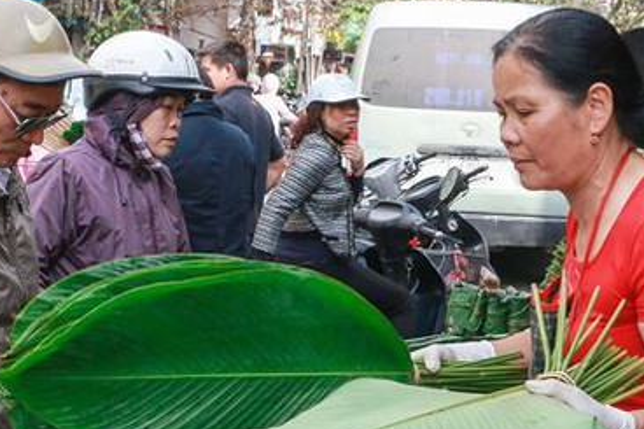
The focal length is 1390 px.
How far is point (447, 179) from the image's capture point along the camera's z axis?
26.3 ft

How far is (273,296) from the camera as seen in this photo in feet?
6.36

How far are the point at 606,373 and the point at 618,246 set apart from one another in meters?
0.21

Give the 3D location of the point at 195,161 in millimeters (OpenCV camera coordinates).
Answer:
(-502, -207, 5517)

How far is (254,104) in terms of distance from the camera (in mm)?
7869

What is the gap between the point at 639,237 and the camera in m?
2.08

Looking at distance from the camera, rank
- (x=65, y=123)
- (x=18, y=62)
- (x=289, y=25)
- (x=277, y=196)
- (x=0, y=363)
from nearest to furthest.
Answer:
(x=0, y=363)
(x=18, y=62)
(x=277, y=196)
(x=65, y=123)
(x=289, y=25)

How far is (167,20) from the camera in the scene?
25105 mm

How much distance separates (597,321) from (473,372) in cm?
24

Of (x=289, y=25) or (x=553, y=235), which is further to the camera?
(x=289, y=25)

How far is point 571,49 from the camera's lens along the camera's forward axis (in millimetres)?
2119

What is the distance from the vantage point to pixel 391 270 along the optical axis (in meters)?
7.58

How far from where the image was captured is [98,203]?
147 inches

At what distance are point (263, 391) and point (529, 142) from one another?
1.86 ft

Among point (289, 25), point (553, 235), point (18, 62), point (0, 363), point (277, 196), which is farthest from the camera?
point (289, 25)

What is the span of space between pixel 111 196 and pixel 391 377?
1836 millimetres

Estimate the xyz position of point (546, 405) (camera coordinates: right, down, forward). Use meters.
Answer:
(0.30, 0.25, 1.83)

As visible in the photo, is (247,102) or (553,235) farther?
(553,235)

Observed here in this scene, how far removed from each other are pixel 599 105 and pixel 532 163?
14cm

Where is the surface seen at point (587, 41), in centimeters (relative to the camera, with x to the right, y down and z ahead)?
(41, -27, 213)

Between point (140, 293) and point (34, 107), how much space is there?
1078mm

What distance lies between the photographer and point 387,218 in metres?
7.37

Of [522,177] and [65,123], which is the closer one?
[522,177]
